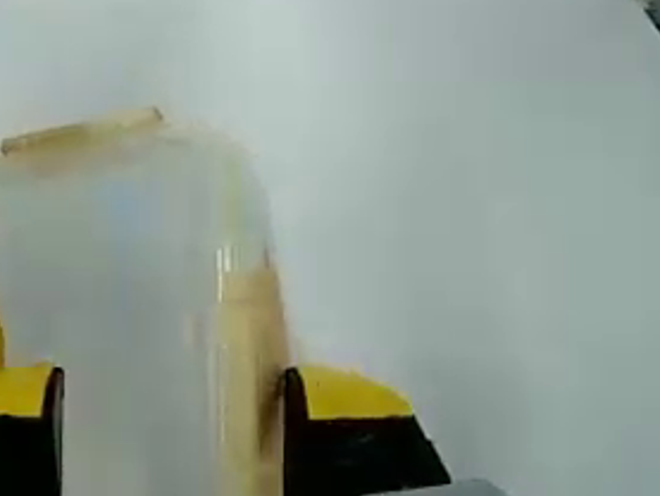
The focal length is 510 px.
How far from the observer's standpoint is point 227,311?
201 mm

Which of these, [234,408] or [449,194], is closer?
[234,408]

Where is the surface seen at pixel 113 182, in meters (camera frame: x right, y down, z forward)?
(-0.105, -0.030, 0.227)

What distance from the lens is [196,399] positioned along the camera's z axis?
18.9 centimetres

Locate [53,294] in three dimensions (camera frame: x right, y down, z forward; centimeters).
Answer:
(-12.4, 2.6, 20.8)

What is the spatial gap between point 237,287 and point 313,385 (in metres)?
0.106

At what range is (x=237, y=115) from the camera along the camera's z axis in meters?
0.234

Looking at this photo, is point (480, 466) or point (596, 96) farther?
point (596, 96)

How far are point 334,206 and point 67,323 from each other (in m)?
0.128

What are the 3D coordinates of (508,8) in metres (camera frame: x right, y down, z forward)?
(0.106, -0.120, 0.243)

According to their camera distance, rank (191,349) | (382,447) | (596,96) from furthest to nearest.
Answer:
(596,96), (191,349), (382,447)

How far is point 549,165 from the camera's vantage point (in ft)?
0.690

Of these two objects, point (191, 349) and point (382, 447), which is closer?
point (382, 447)

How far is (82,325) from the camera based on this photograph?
0.202 meters

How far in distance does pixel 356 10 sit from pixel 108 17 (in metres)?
0.158

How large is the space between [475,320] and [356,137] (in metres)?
0.096

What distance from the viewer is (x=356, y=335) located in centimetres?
19.4

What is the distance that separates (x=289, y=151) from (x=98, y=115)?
0.109 metres

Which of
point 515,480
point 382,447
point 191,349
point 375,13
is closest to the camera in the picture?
point 382,447

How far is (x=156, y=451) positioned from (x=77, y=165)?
149 millimetres

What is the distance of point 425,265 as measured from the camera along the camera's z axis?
0.661 ft

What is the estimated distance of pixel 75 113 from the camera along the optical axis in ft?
0.804

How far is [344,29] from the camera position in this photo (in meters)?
0.247
